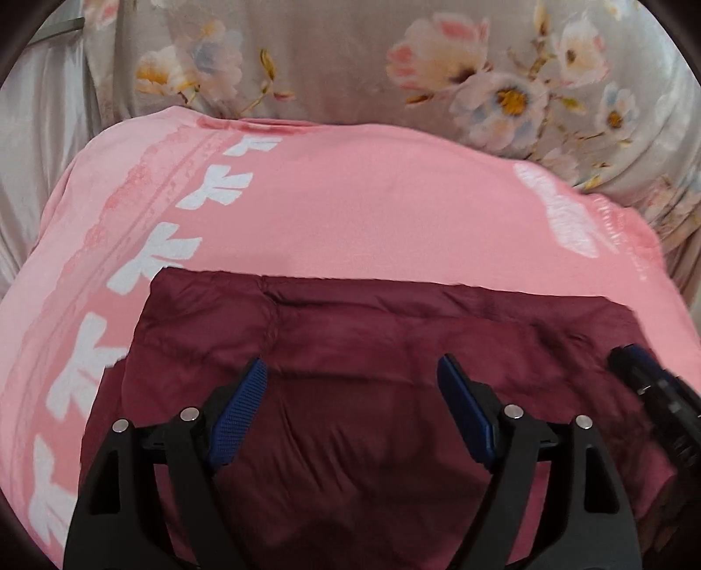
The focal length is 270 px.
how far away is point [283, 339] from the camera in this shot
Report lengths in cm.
roughly 15.2 centimetres
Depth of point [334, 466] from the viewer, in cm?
roughly 11.0 centimetres
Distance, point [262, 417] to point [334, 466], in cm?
roughly 4.5 centimetres
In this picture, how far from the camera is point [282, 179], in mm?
roughly 360 millimetres
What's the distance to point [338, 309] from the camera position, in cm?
roughly 16.7 centimetres
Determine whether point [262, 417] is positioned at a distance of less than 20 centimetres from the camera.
yes
